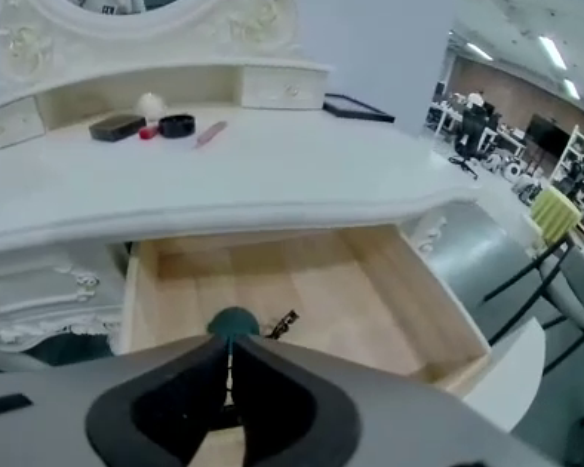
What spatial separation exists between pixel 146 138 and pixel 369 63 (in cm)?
62.4

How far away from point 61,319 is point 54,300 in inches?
1.85

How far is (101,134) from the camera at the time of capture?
219mm

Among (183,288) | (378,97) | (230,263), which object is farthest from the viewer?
(378,97)

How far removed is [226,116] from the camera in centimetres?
34.3

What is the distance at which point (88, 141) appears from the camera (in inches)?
8.78

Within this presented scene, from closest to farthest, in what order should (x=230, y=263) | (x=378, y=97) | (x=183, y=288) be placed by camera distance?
(x=183, y=288) < (x=230, y=263) < (x=378, y=97)

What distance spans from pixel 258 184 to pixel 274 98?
0.964ft

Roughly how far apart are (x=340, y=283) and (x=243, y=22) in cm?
53.3

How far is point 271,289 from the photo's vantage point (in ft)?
0.916

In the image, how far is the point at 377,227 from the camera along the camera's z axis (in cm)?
31.1

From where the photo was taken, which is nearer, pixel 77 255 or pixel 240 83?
pixel 77 255

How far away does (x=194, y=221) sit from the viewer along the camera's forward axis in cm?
15.7

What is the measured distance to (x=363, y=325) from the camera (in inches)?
10.61

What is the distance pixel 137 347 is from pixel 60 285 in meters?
0.142

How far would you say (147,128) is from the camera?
23.7 centimetres

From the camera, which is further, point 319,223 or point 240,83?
point 240,83

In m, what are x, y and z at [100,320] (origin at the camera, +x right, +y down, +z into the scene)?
(-0.256, 0.126, 0.224)

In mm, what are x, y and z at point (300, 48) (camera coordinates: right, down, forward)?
(40, -428, 437)

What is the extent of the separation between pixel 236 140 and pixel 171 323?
0.238 meters

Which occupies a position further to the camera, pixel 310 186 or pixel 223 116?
pixel 223 116

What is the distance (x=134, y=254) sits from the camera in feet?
0.591

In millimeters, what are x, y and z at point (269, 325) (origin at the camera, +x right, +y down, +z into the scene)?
(-23, 105, 246)
